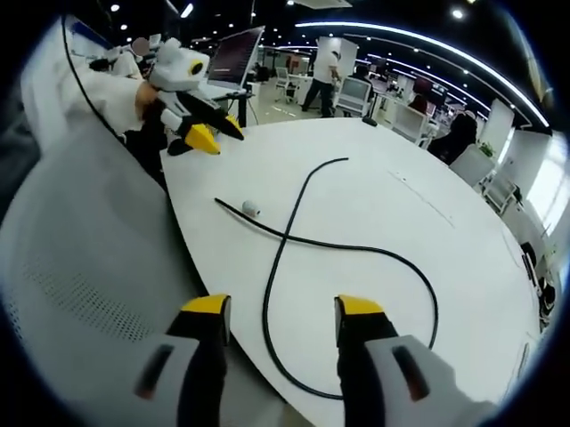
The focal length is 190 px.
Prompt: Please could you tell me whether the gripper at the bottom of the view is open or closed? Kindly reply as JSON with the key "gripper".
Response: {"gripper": "open"}

Prompt: Along the camera's depth axis, how much farther is the point at (417, 160) than the point at (217, 292)? Round it.
Response: 45 cm

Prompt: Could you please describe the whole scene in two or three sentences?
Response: A black cable lies in a crossed loop on a white tabletop, with a small pale object beside it. Two dark fingers with yellow tips reach in from the bottom of the view, and another device with yellow-tipped fingers is at the upper left. Behind the table is an office with desks, monitors, chairs and people under bright ceiling lights.

Prompt: Give the 3D distance separating the point at (337, 87) and the point at pixel (250, 209). Round it.
Response: 358 cm

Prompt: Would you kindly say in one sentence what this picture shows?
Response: The picture shows a wide-angle view from a gripper over a white table with a looped black cable on it, in a busy office.

